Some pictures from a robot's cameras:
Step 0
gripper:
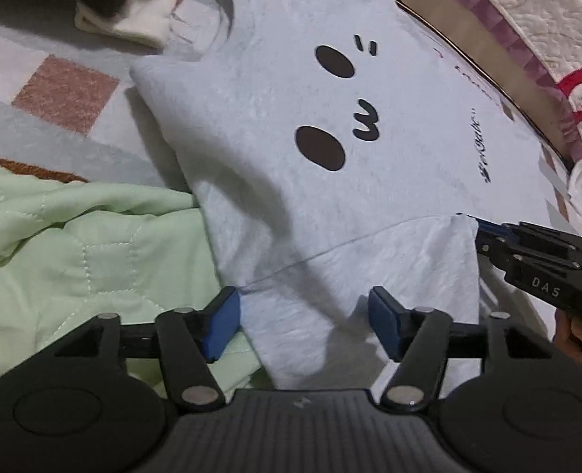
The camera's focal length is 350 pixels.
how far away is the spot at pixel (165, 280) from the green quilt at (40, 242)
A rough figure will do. 3 inches or so.
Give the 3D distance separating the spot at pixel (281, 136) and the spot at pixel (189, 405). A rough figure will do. It comes to 8 inches.
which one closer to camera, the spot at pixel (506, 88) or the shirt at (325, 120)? The shirt at (325, 120).
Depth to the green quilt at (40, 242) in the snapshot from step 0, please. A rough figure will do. 5 inches from the camera.
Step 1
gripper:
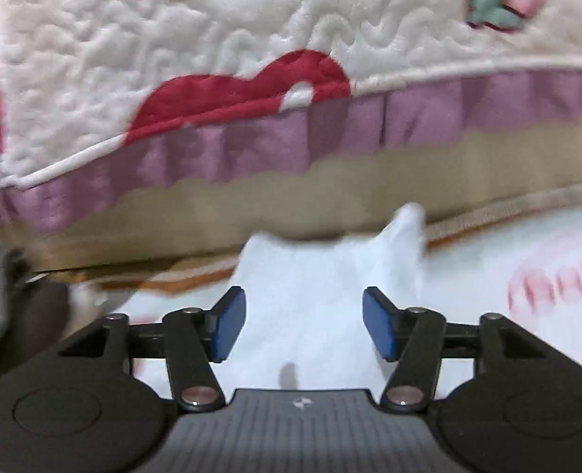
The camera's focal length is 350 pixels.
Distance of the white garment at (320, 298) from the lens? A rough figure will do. 9 inches, roughly.
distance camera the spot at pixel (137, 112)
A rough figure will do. The camera is 9 inches from the spot at pixel (137, 112).
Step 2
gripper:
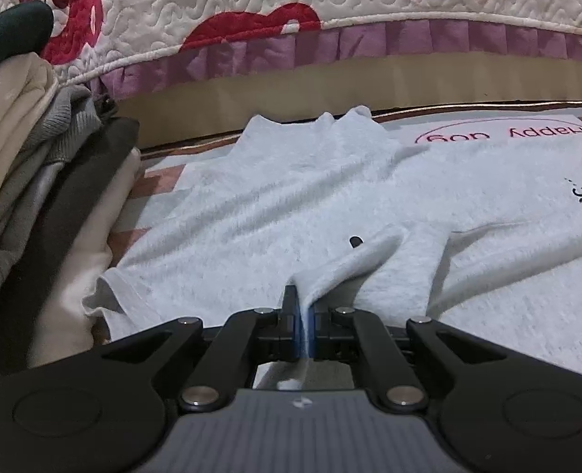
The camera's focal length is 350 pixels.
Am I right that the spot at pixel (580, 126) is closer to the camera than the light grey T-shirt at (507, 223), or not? no
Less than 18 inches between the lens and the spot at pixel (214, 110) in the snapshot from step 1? yes
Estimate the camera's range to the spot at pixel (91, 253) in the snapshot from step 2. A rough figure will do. Around 10 inches.
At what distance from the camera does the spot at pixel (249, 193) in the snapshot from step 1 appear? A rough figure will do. 11 inches from the camera.
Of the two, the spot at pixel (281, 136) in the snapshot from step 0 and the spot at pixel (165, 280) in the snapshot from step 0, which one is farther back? The spot at pixel (281, 136) in the snapshot from step 0, I'd say.
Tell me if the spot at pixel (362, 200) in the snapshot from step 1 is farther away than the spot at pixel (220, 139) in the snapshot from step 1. yes
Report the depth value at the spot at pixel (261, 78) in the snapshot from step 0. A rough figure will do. Approximately 10 inches.
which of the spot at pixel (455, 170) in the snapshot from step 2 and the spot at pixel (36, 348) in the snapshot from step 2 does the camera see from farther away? That would be the spot at pixel (455, 170) in the snapshot from step 2.
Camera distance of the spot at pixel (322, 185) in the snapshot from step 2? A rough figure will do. 14 inches from the camera.
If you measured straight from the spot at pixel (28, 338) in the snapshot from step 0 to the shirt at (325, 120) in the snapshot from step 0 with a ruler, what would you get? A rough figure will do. That's roughly 10 inches.
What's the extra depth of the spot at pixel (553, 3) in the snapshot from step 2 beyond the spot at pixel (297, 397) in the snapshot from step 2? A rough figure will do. Depth difference is 9 inches.
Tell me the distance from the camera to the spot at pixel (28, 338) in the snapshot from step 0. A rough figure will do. It's roughly 5 inches from the lens.
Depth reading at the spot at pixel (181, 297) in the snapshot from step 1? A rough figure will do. About 10 inches from the camera.
